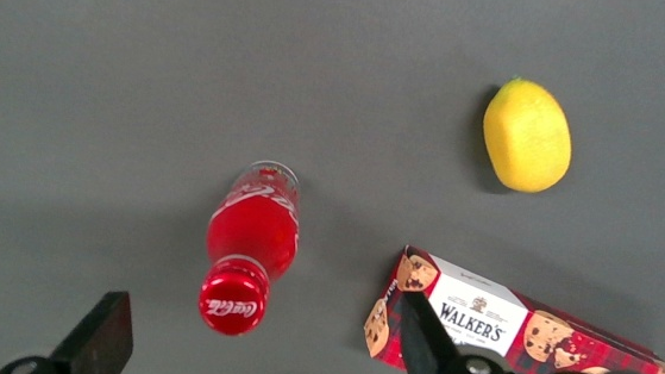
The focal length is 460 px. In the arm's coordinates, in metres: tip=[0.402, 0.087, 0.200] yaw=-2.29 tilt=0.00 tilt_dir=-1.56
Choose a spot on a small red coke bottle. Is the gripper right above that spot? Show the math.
Small red coke bottle: at (253, 224)
Going straight down, the gripper lands at: (271, 224)
Gap right in the picture ~ -0.009 m
Gap up in the picture ~ 0.000 m
Picture right, in the arm's axes = (cos(yaw), sin(yaw)) = (cos(-2.29), sin(-2.29)) = (-0.659, -0.752)
Picture up, in the arm's axes = (-sin(yaw), cos(yaw)) = (0.752, -0.659)
Move = gap right * picture right + gap up * picture up = -0.009 * (-0.659, -0.752) + 0.000 * (0.752, -0.659) = (0.006, 0.007) m
Goal = tip + move = (0.402, 0.087) + (0.006, 0.007) = (0.408, 0.094) m
Length of the move = sqrt(0.006**2 + 0.007**2) = 0.009 m
Lined up (within 0.02 m)? 0.009 < 0.02, so yes
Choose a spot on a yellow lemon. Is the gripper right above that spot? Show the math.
Yellow lemon: at (526, 129)
Going straight down, the gripper lands at: (271, 224)
Gap right in the picture ~ 0.173 m
Gap up in the picture ~ 0.037 m
Picture right, in the arm's axes = (cos(yaw), sin(yaw)) = (cos(-2.29), sin(-2.29)) = (-0.659, -0.752)
Picture up, in the arm's axes = (-sin(yaw), cos(yaw)) = (0.752, -0.659)
Move = gap right * picture right + gap up * picture up = 0.173 * (-0.659, -0.752) + 0.037 * (0.752, -0.659) = (-0.086, -0.154) m
Goal = tip + move = (0.402, 0.087) + (-0.086, -0.154) = (0.316, -0.067) m
Length of the move = sqrt((-0.086)**2 + (-0.154)**2) = 0.176 m
Lined up (within 0.02 m)? 0.176 >= 0.02, so no
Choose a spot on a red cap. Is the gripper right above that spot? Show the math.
Red cap: at (234, 287)
Going straight down, the gripper lands at: (271, 224)
Gap right in the picture ~ -0.013 m
Gap up in the picture ~ -0.010 m
Picture right, in the arm's axes = (cos(yaw), sin(yaw)) = (cos(-2.29), sin(-2.29)) = (-0.659, -0.752)
Picture up, in the arm's axes = (-sin(yaw), cos(yaw)) = (0.752, -0.659)
Move = gap right * picture right + gap up * picture up = -0.013 * (-0.659, -0.752) + (-0.010) * (0.752, -0.659) = (0.001, 0.016) m
Goal = tip + move = (0.402, 0.087) + (0.001, 0.016) = (0.403, 0.103) m
Length of the move = sqrt(0.001**2 + 0.016**2) = 0.016 m
Lined up (within 0.02 m)? 0.016 < 0.02, so yes
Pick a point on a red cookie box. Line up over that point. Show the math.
Red cookie box: at (541, 341)
Going straight down, the gripper lands at: (271, 224)
Gap right in the picture ~ 0.196 m
Gap up in the picture ~ -0.126 m
Picture right, in the arm's axes = (cos(yaw), sin(yaw)) = (cos(-2.29), sin(-2.29)) = (-0.659, -0.752)
Picture up, in the arm's axes = (-sin(yaw), cos(yaw)) = (0.752, -0.659)
Move = gap right * picture right + gap up * picture up = 0.196 * (-0.659, -0.752) + (-0.126) * (0.752, -0.659) = (-0.224, -0.064) m
Goal = tip + move = (0.402, 0.087) + (-0.224, -0.064) = (0.178, 0.023) m
Length of the move = sqrt((-0.224)**2 + (-0.064)**2) = 0.233 m
Already lined up (within 0.02 m)? 0.233 >= 0.02, so no
